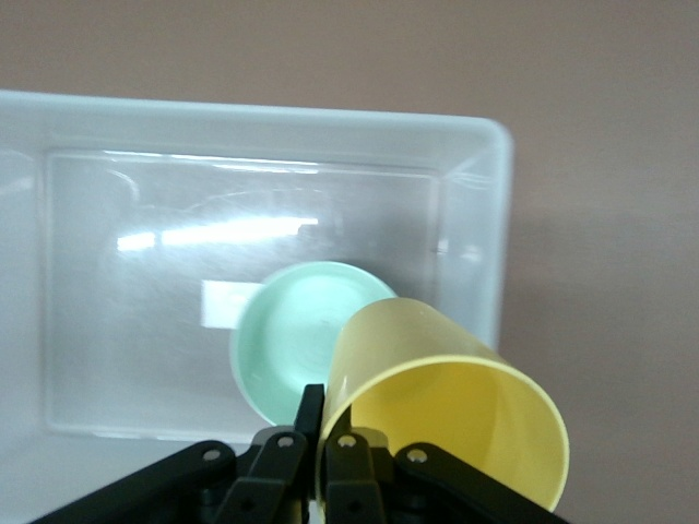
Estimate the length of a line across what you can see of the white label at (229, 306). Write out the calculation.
Physical span ≈ 3.6 cm
Opposite edges: (228, 329), (231, 282)
Span in pixels = √((231 − 228)² + (329 − 282)²) = 47 px
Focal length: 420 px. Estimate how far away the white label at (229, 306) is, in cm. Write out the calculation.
Distance from the camera = focal length × physical span ÷ span in pixels = 420 × 3.6 ÷ 47 = 32.2 cm
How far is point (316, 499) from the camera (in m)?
0.13
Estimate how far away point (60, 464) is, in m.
0.29
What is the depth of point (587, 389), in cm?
33.4
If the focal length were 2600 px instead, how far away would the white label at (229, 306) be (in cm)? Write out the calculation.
Distance from the camera = focal length × physical span ÷ span in pixels = 2600 × 3.6 ÷ 47 = 199.1 cm
